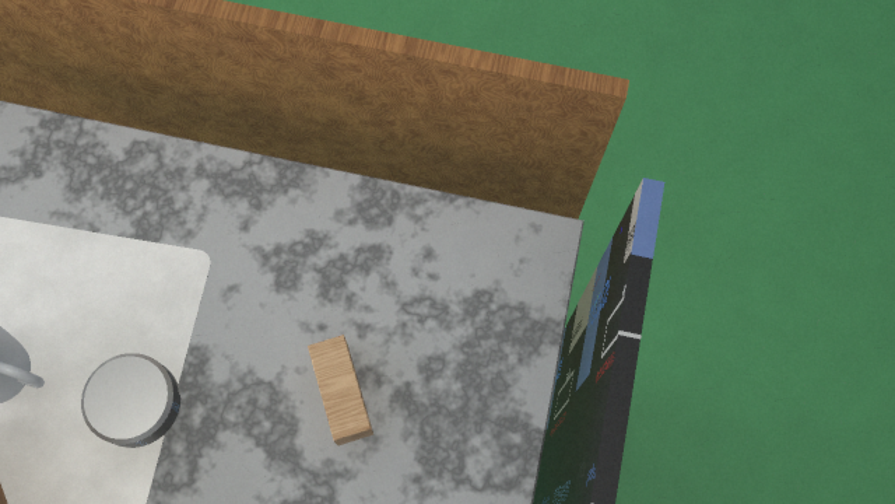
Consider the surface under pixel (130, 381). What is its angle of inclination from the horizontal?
0°
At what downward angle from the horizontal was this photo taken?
71°
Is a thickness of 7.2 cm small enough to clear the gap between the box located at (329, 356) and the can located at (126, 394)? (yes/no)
yes
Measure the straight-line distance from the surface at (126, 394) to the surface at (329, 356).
19.0 cm
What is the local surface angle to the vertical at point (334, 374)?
90°
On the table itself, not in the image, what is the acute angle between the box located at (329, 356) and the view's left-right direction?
72°
